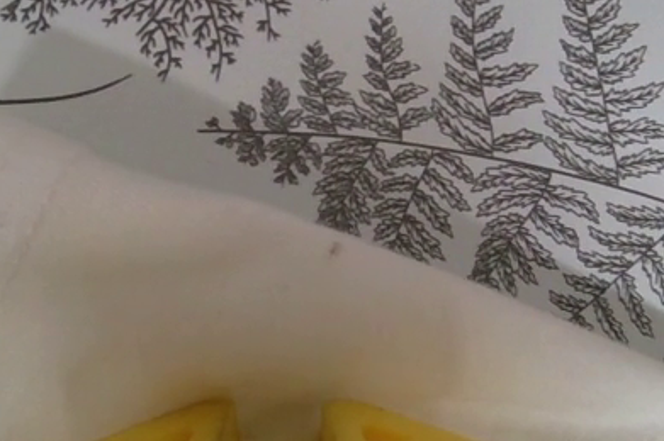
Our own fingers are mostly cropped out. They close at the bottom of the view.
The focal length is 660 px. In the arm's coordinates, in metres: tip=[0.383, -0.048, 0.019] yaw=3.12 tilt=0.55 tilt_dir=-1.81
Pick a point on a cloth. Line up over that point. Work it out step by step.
Cloth: pixel (12, 297)
Spot straight below the gripper: (278, 429)
Error right in the picture ≈ -0.036 m
Error up in the picture ≈ 0.019 m
Picture right, in the arm's axes = (cos(yaw), sin(yaw)) = (cos(3.12), sin(3.12)) = (-1.000, 0.022)
Picture up, in the arm's axes = (-sin(yaw), cos(yaw)) = (-0.022, -1.000)
Move = error right * picture right + error up * picture up = -0.036 * (-1.000, 0.022) + 0.019 * (-0.022, -1.000) = (0.036, -0.020) m
New position = tip + move = (0.383, -0.048) + (0.036, -0.020) = (0.419, -0.068) m
Length of the move = sqrt(0.036^2 + (-0.020)^2) = 0.041 m
Lined up already (within 0.02 m)? 0.041 >= 0.02, so no
